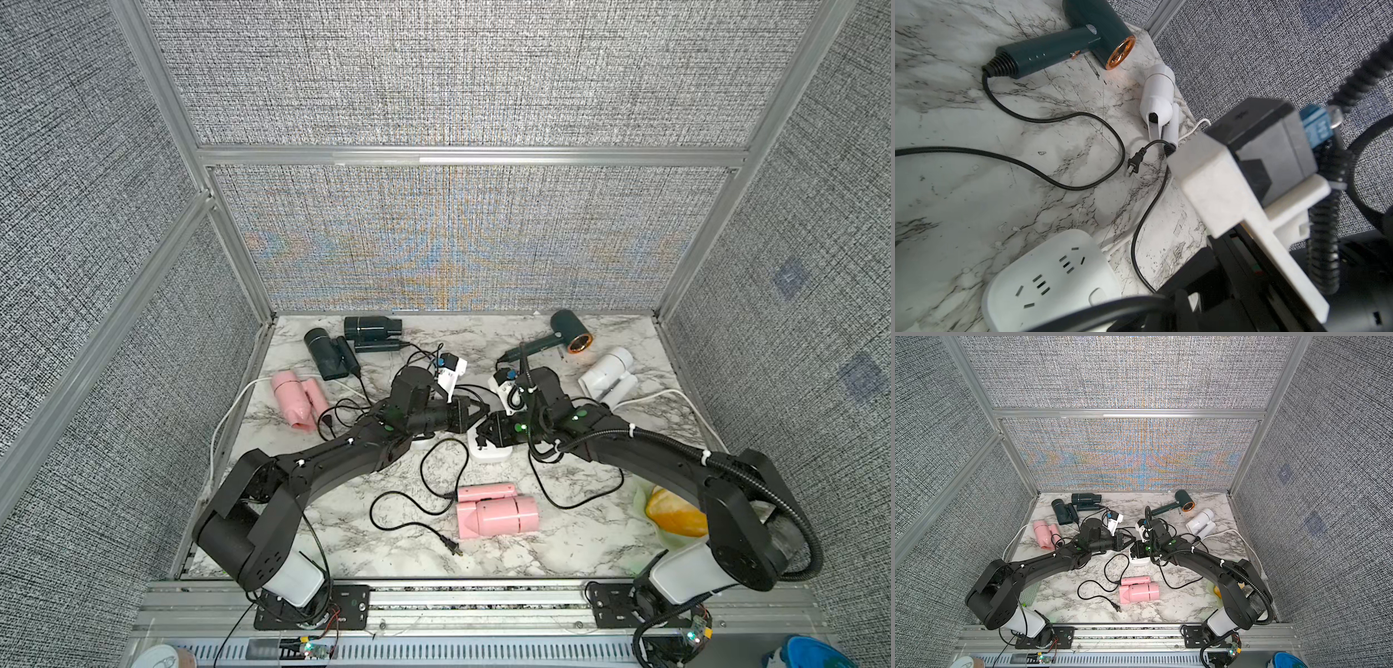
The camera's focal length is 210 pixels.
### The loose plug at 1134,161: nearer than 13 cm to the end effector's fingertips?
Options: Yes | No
No

